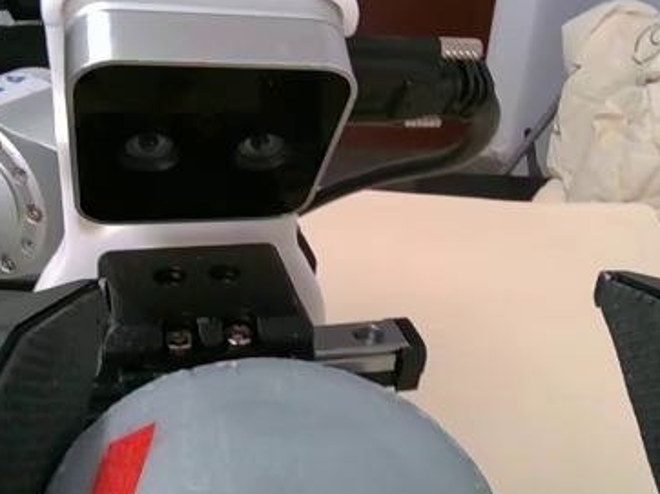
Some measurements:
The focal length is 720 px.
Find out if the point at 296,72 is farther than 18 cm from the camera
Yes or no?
No
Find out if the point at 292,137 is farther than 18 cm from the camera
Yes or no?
No
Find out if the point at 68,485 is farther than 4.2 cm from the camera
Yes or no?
Yes
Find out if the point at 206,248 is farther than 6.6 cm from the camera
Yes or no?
Yes
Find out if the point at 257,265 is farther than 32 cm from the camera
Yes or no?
No
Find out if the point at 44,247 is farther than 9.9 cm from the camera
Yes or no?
Yes
